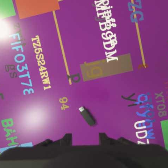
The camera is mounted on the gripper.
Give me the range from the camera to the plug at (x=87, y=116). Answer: 9.6 inches
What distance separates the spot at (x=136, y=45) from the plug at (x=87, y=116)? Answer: 6.0 inches
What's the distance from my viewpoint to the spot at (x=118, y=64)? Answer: 9.4 inches
